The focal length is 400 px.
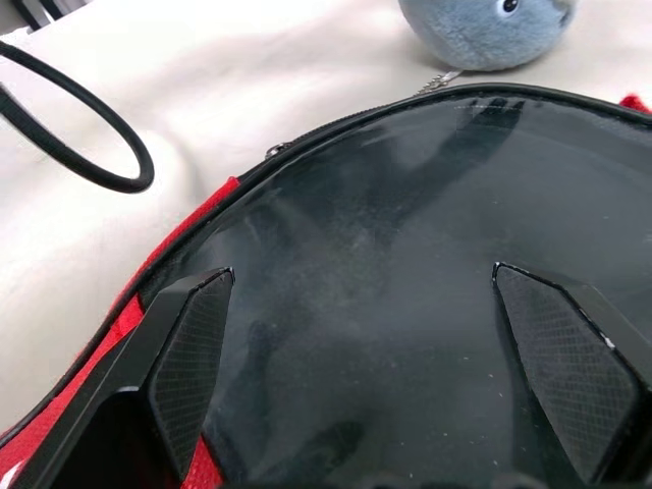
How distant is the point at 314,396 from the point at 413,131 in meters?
0.094

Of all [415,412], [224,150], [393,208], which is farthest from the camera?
[224,150]

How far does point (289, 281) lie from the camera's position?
4.87 inches

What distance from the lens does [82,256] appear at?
189mm

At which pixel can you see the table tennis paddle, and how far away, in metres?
[406, 284], 0.112 metres

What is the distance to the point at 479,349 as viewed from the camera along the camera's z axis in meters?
0.100

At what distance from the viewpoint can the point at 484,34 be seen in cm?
17.9

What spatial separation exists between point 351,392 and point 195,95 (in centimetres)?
22.6

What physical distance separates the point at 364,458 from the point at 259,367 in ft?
0.114

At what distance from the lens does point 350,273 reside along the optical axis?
0.400 feet

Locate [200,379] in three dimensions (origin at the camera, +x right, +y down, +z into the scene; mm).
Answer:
(-23, 27, 78)

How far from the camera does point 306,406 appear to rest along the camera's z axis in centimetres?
9.9

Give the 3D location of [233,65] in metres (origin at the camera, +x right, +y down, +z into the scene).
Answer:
(-0.060, -0.120, 0.275)

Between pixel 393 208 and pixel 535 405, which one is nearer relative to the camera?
pixel 535 405

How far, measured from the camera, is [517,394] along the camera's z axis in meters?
0.095

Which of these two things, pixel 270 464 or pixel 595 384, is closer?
pixel 595 384

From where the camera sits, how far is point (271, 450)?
0.095m

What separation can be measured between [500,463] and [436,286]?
0.043 meters
